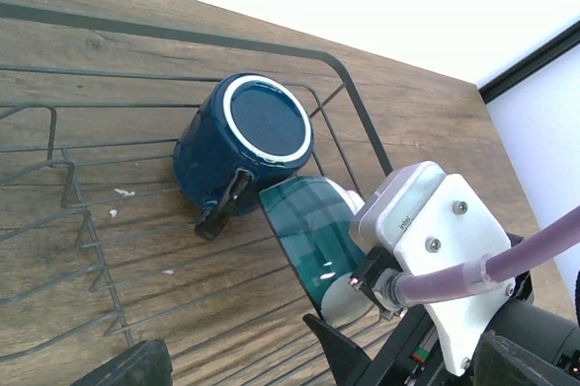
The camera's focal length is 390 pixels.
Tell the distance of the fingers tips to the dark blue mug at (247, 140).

19 cm

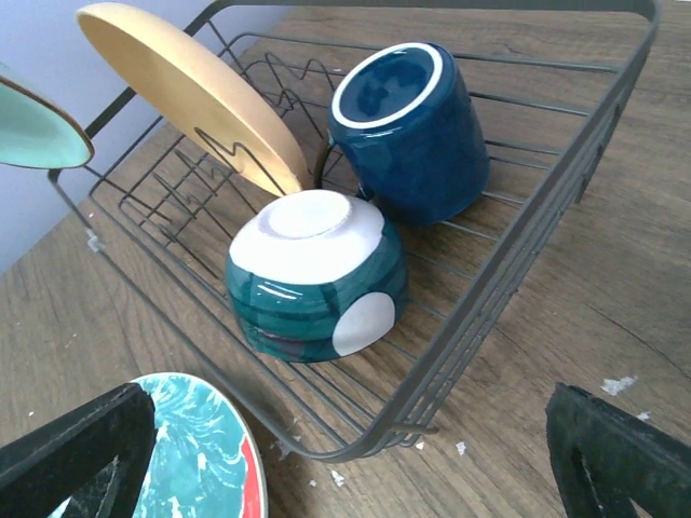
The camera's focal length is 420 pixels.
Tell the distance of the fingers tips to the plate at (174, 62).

22 cm

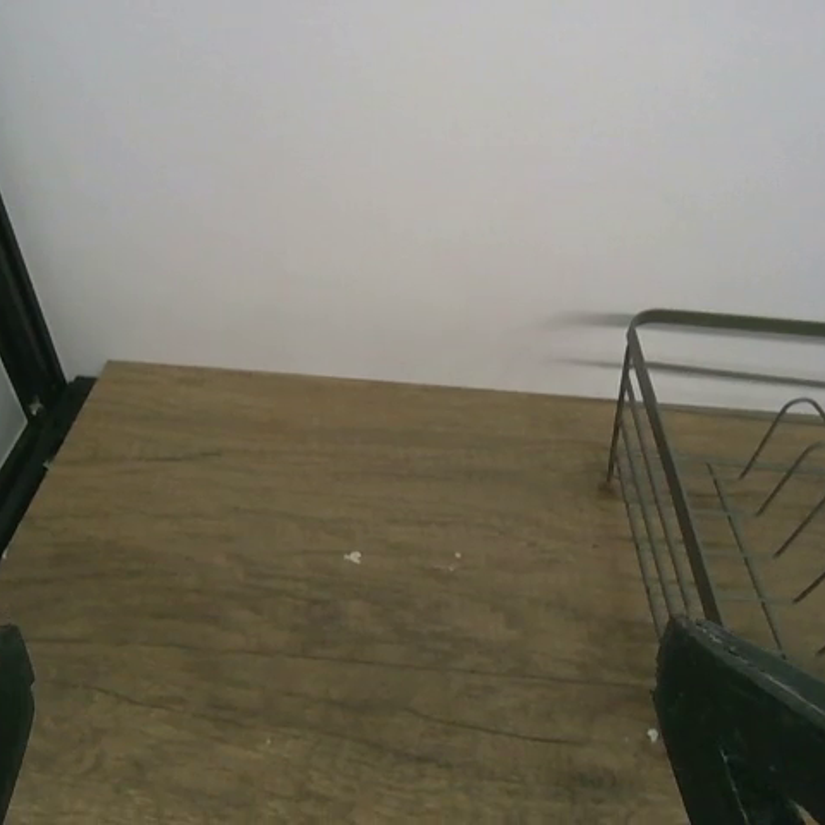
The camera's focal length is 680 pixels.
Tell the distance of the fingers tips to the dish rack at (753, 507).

44 cm

